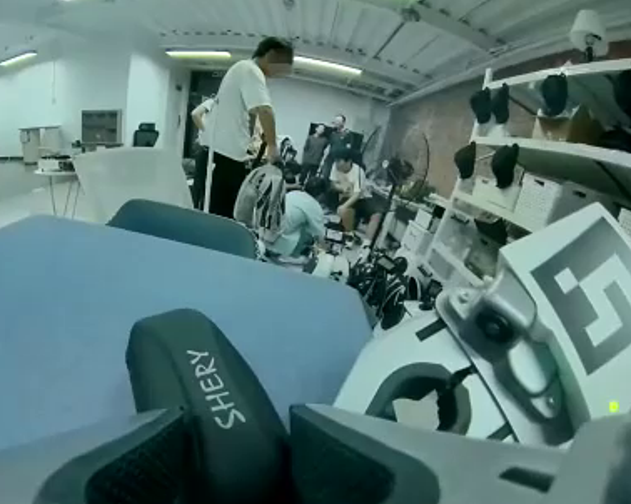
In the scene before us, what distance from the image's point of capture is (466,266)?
166.3 cm

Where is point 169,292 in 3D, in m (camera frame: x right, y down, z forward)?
(-0.162, 0.044, 0.248)

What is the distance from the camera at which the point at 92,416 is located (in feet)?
0.34

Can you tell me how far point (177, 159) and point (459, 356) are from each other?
3.331 ft

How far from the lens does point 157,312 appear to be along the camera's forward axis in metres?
0.21

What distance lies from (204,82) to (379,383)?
6807 millimetres

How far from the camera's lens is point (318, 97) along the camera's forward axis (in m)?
5.53

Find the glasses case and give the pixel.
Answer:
[204,393]

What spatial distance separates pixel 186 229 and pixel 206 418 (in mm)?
393

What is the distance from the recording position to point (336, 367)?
232mm

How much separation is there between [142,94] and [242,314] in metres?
5.51

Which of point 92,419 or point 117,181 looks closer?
point 92,419

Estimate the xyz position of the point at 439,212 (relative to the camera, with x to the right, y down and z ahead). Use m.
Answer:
(1.223, -0.391, 2.529)

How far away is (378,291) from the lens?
1.67 metres

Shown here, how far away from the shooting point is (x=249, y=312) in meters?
0.26

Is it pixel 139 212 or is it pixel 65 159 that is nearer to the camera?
pixel 139 212

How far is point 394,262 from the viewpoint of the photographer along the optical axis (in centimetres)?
160.4

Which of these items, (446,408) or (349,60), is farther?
(349,60)
